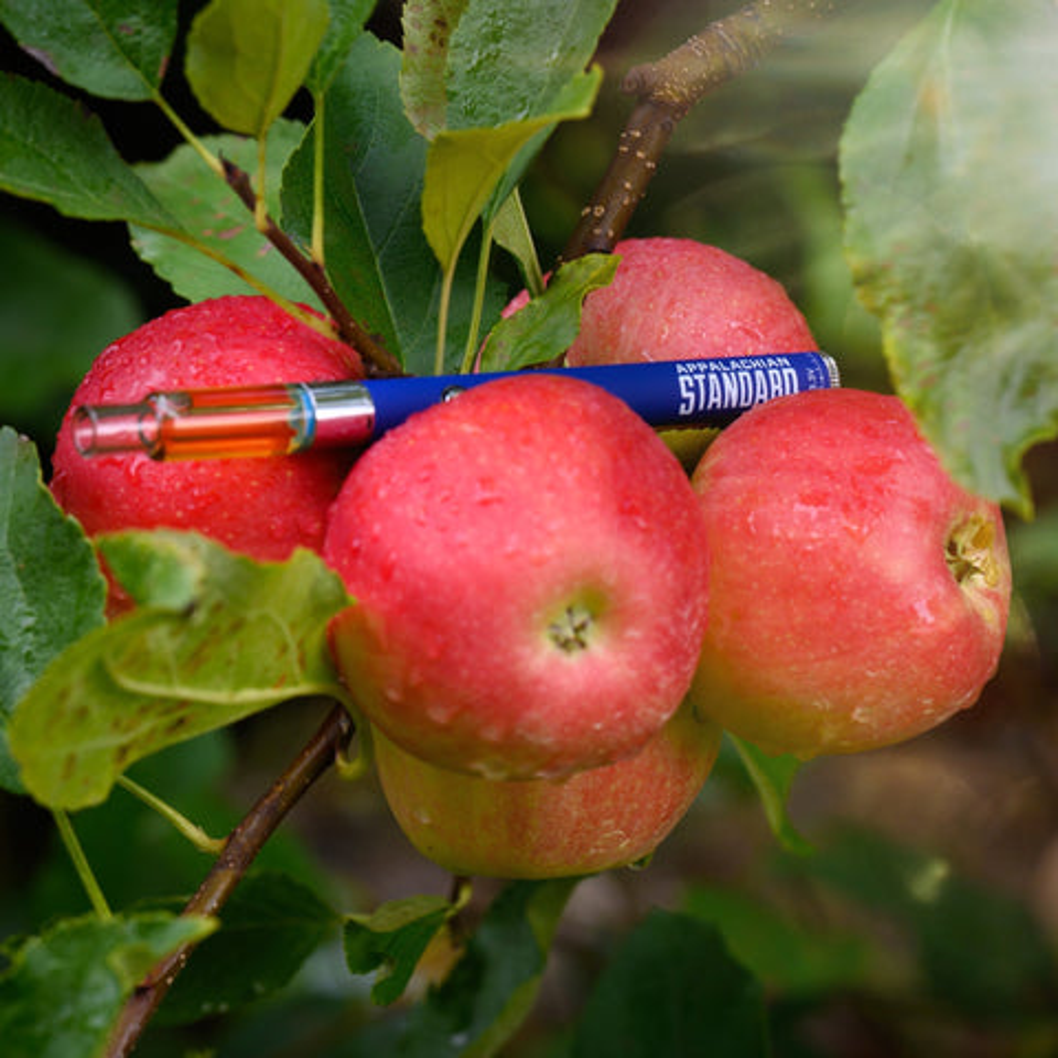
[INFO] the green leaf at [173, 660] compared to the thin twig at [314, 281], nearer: green leaf
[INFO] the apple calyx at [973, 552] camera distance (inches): 15
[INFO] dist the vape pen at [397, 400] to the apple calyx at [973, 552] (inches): 4
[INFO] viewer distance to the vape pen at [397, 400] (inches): 14
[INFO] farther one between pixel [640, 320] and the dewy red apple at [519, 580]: pixel [640, 320]
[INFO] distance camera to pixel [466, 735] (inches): 13
